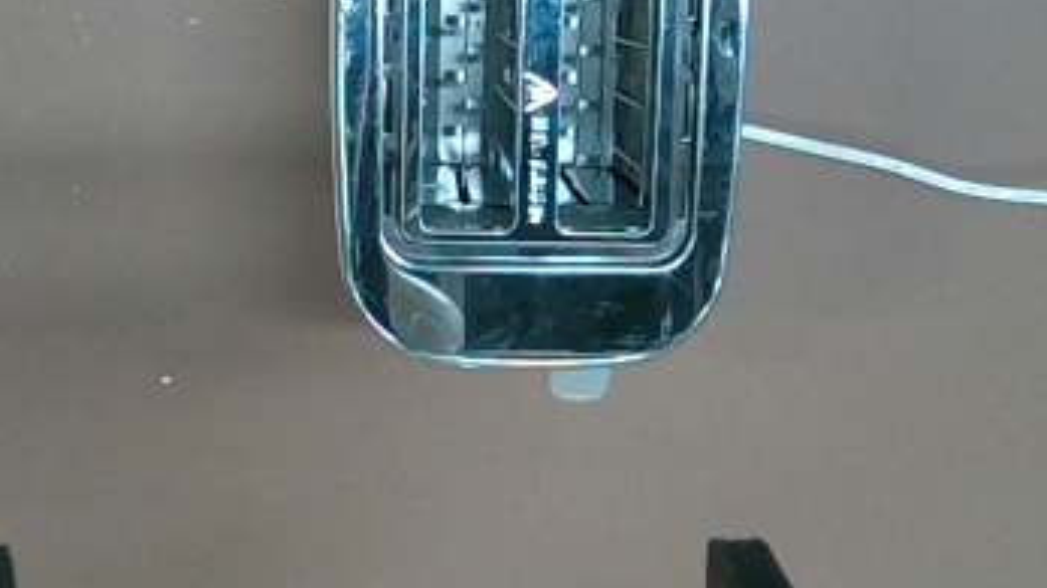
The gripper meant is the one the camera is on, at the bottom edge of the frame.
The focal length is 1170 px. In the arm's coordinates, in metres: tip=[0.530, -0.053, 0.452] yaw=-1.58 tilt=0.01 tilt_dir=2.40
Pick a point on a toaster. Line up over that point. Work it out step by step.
Toaster: pixel (544, 113)
Spot straight below the gripper: (409, 201)
Offset right in the picture ≈ 0.052 m
Offset up in the picture ≈ 0.033 m
Picture right, in the arm's axes = (cos(yaw), sin(yaw)) = (cos(-1.58), sin(-1.58)) = (-0.009, -1.000)
Picture up, in the arm's axes = (-sin(yaw), cos(yaw)) = (1.000, -0.009)
Move = offset right × picture right + offset up × picture up = 0.052 × (-0.009, -1.000) + 0.033 × (1.000, -0.009) = (0.033, -0.052) m
New position = tip + move = (0.530, -0.053) + (0.033, -0.052) = (0.563, -0.105) m
Distance to move = √(0.033² + (-0.052)²) = 0.062 m
Lined up already (within 0.02 m)? 0.062 ≥ 0.02, so no
